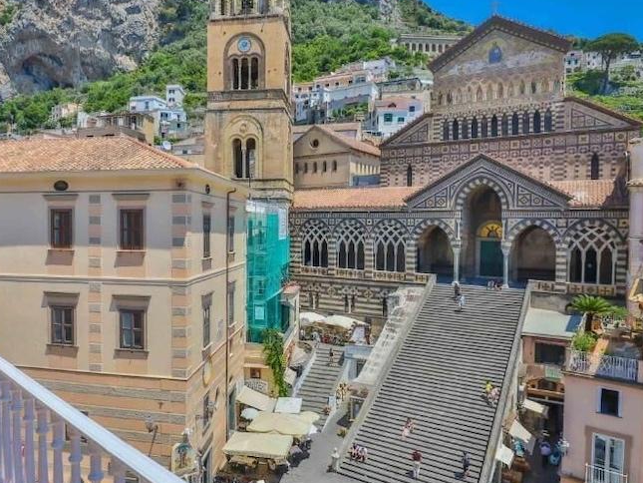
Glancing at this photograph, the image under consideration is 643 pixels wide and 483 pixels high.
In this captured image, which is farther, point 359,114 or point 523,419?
point 359,114

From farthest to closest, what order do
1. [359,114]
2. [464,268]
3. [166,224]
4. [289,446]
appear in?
[359,114]
[464,268]
[289,446]
[166,224]

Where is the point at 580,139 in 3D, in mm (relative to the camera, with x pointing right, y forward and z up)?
(14849, 32722, 5952)

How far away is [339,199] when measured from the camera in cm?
3319

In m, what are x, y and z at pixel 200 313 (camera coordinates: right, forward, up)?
(-3.99, 16.84, -2.38)

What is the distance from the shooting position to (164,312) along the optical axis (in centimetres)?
1549

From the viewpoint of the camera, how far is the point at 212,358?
18.1 metres

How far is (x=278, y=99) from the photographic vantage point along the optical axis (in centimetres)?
3507

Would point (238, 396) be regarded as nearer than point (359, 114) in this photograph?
Yes

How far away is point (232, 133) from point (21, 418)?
34.1m

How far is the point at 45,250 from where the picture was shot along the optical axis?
15.8 meters

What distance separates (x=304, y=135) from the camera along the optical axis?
4297 centimetres

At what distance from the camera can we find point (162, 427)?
51.3 ft

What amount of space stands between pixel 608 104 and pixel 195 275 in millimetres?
74770

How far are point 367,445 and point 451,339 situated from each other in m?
7.51

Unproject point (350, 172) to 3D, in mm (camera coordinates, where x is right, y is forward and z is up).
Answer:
(2069, 40636, 5303)

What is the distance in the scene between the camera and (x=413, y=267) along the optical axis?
100 feet

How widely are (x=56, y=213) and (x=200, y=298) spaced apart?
541cm

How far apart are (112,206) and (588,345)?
54.5 feet

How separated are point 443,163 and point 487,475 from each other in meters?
21.8

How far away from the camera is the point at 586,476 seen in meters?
16.9

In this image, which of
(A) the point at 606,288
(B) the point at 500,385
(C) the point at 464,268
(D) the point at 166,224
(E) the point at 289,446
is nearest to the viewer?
(D) the point at 166,224

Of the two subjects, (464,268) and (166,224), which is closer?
(166,224)
